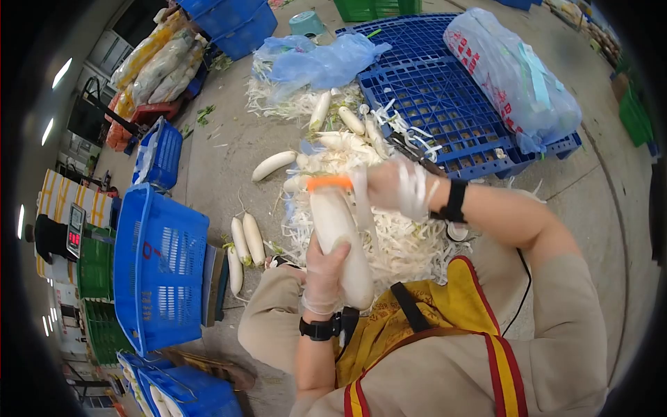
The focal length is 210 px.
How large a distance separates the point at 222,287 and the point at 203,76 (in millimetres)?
2312

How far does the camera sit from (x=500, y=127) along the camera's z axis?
1.960 ft

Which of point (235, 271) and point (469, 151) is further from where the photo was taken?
point (235, 271)

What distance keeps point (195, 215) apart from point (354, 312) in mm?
778

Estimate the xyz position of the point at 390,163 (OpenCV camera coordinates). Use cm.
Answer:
(6.8, -7.0, 29.0)

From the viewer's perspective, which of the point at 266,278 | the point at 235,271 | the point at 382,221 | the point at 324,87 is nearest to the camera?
the point at 266,278

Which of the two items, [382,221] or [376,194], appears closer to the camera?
[376,194]

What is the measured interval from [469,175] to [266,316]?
27.53 inches

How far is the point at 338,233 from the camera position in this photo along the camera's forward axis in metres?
0.32

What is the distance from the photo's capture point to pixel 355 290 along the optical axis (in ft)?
1.06

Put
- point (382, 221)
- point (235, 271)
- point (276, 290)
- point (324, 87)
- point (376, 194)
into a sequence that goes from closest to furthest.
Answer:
point (376, 194) < point (276, 290) < point (382, 221) < point (235, 271) < point (324, 87)

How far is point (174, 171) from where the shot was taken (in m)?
1.22

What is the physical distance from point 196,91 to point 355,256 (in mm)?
2442

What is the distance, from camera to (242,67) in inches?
55.32

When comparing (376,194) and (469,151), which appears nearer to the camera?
(376,194)

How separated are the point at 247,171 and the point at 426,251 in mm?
917

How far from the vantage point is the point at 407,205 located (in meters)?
0.29

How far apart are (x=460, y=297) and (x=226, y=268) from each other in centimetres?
94.2

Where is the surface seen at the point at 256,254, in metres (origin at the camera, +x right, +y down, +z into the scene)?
(-0.357, 0.175, 0.832)

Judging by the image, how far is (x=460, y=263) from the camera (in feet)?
1.24

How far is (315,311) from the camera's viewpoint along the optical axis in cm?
30.5

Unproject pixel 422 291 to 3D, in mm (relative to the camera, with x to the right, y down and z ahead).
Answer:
(194, 190, 467)

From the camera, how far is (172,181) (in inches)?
48.07
